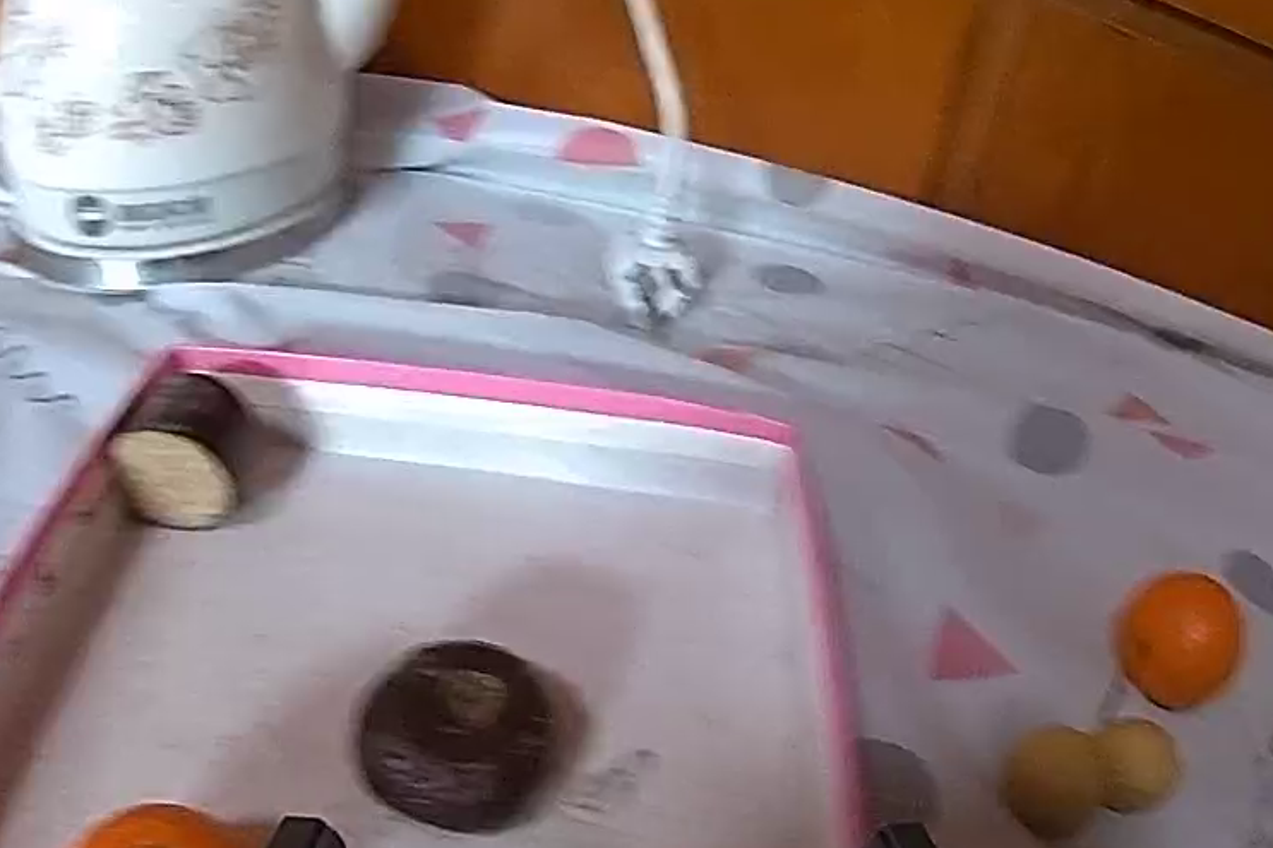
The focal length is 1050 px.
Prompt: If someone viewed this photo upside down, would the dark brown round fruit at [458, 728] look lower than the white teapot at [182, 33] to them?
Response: no

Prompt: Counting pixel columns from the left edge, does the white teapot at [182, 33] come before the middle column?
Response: yes

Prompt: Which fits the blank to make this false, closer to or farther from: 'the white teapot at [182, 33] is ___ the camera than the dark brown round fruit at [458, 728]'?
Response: closer to

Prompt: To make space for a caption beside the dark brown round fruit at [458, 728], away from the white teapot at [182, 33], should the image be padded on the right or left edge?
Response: right

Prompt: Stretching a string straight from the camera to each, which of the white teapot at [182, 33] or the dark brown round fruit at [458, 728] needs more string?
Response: the white teapot

